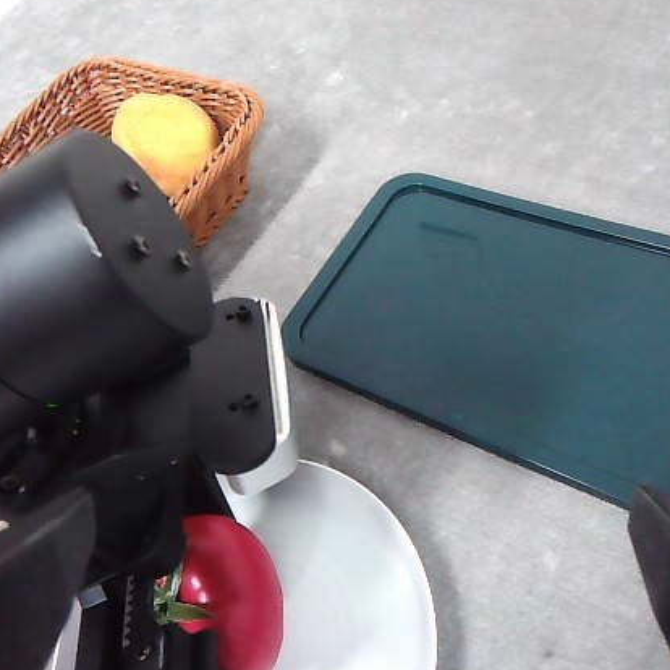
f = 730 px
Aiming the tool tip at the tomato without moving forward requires 5.0 cm left and 11.6 cm down.
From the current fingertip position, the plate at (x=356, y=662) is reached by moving 0.2 cm left, 18.7 cm down and 15.2 cm forward.
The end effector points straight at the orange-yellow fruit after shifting 12.9 cm left and 2.3 cm up.
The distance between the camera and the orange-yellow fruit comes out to 48.4 cm.
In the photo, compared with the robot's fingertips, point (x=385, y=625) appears lower.
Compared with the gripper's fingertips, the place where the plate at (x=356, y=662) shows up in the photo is lower.
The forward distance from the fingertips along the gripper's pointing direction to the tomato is 12.2 cm.
